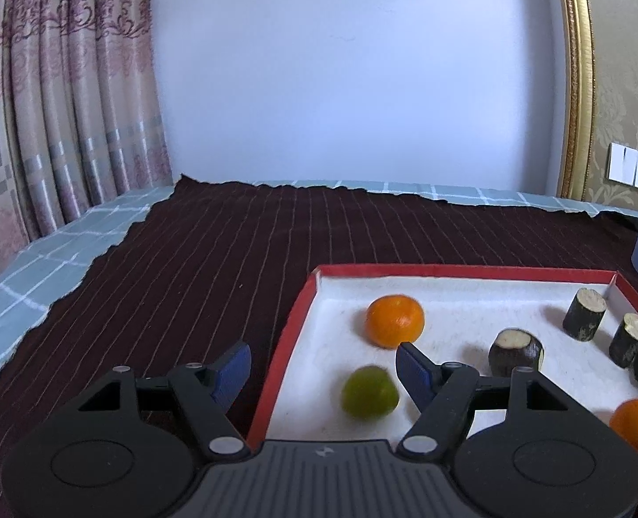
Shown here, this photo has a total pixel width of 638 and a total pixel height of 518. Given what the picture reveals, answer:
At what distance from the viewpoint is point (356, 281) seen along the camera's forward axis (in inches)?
10.94

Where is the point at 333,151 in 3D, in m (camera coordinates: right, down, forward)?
(0.041, -0.299, 0.883)

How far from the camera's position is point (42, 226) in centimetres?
63.6

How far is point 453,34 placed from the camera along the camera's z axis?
622 millimetres

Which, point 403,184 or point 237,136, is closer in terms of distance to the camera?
point 403,184

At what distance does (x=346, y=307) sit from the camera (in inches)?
11.08

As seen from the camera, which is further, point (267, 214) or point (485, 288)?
point (267, 214)

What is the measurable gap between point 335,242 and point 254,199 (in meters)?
0.22

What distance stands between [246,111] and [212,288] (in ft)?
2.49

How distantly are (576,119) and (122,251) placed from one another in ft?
2.98

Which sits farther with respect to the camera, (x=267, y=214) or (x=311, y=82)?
(x=311, y=82)

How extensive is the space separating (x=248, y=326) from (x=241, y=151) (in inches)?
32.53

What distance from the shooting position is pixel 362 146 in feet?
2.79

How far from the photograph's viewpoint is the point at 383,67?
727 mm

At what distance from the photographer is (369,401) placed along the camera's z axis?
17.0 centimetres

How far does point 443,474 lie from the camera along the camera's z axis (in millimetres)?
49

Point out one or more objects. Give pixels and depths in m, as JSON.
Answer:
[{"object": "red-rimmed tray", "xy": [282, 351], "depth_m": 0.203}, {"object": "blurred green fruit", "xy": [370, 393], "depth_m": 0.172}]

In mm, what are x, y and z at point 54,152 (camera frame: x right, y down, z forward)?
(-692, -284, 621)
